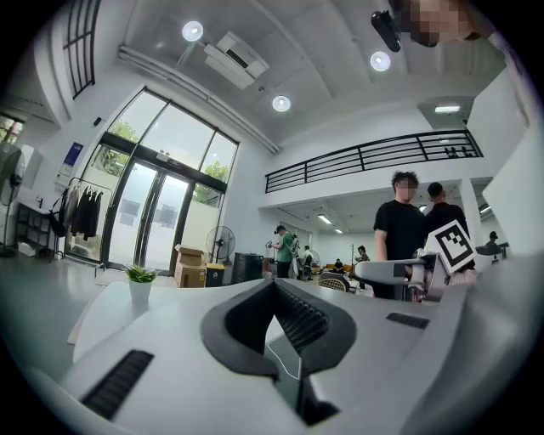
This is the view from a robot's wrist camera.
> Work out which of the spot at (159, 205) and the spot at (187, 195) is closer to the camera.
spot at (159, 205)
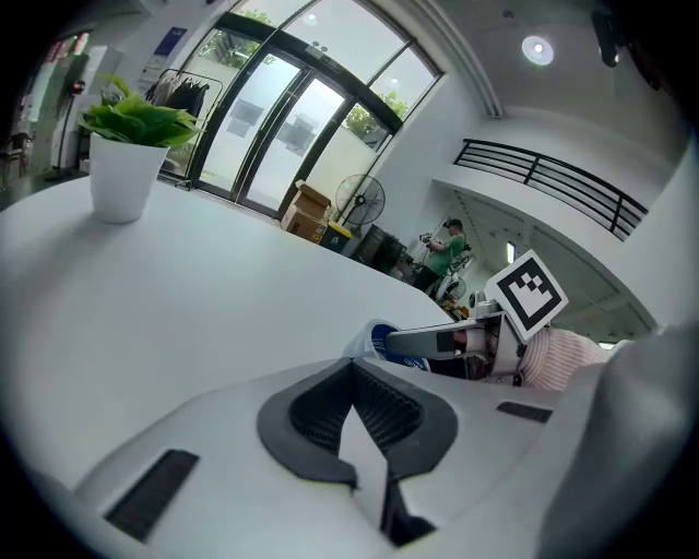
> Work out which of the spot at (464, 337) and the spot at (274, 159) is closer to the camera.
spot at (464, 337)
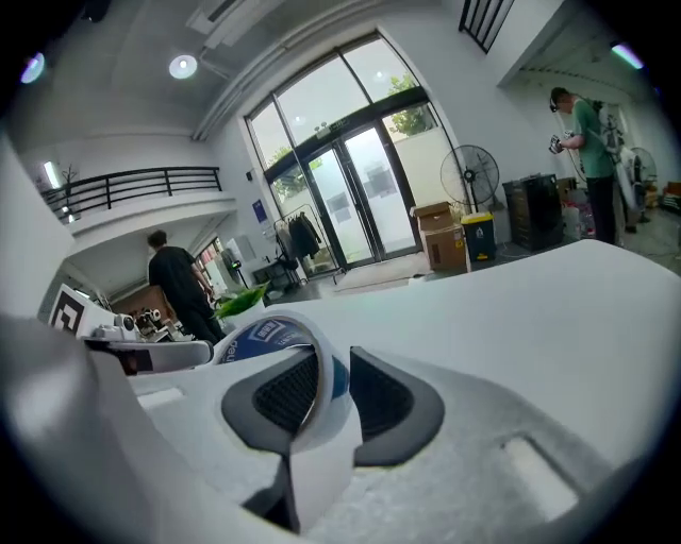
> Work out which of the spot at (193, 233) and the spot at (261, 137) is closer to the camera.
spot at (261, 137)
